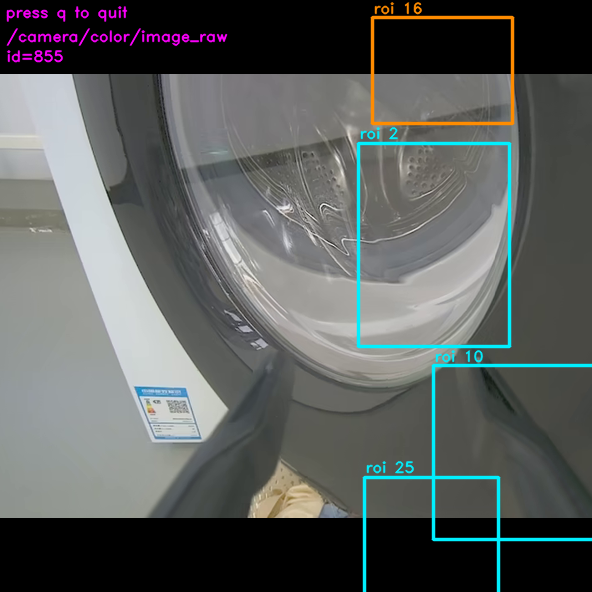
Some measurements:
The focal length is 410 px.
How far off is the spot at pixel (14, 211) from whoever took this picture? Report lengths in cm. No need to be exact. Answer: about 133 cm
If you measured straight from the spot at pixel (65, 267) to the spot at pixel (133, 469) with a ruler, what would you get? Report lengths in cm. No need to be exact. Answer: about 70 cm
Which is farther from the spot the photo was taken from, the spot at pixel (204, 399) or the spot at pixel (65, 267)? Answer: the spot at pixel (65, 267)
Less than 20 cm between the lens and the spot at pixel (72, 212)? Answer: nope
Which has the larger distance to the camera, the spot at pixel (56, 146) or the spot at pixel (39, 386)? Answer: the spot at pixel (39, 386)
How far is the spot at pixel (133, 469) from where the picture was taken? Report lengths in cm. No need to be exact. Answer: about 63 cm
